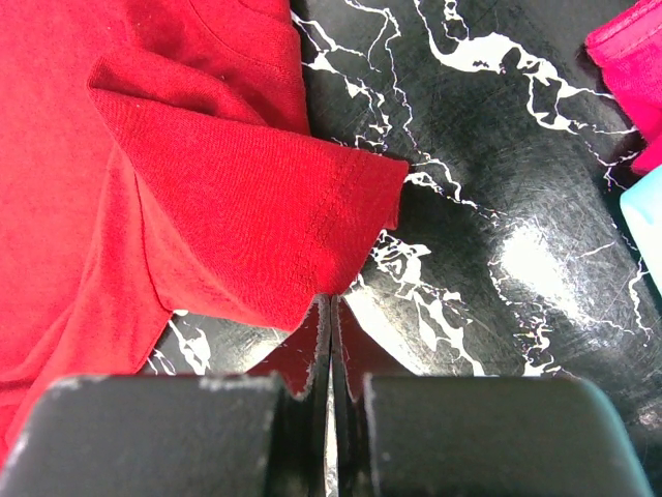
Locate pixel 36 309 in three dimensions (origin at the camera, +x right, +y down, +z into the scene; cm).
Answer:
(-21.5, 4.0, 28.9)

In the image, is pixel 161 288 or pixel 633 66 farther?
pixel 161 288

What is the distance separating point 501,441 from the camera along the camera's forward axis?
0.03 m

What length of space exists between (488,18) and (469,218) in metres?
0.08

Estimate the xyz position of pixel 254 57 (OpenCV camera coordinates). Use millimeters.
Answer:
(-36, -87, 180)

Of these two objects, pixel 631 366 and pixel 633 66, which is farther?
pixel 631 366

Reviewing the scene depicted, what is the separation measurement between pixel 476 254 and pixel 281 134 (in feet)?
0.33

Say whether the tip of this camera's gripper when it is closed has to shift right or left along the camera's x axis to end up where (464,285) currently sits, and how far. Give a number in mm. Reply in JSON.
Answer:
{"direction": "right", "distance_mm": 62}

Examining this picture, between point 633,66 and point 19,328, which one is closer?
point 633,66

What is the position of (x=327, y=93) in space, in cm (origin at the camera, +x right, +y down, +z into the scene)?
(-0.4, -7.5, 19.2)

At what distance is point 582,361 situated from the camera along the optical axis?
0.579 feet

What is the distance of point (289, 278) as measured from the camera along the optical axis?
0.17 metres

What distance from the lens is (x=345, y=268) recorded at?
6.70 inches

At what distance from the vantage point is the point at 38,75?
246 millimetres

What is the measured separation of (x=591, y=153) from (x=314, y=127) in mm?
120

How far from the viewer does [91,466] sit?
0.03 m

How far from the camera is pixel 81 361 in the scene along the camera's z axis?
0.25m

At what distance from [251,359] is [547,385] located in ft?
0.72

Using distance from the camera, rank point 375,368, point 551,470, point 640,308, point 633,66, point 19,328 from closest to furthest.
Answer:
point 551,470, point 375,368, point 633,66, point 640,308, point 19,328

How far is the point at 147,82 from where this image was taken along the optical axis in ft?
0.51

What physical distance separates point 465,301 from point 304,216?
0.09m

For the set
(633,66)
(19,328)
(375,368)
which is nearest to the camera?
(375,368)

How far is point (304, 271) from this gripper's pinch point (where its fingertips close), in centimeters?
2.4

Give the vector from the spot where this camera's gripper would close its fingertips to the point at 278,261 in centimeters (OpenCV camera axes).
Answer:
(-2.2, -1.6, 1.9)

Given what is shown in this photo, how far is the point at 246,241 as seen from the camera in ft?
0.55

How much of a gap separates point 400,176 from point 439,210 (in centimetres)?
2.7

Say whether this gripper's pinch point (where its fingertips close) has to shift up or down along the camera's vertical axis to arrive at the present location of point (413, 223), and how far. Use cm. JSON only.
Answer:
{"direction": "up", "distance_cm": 3.3}
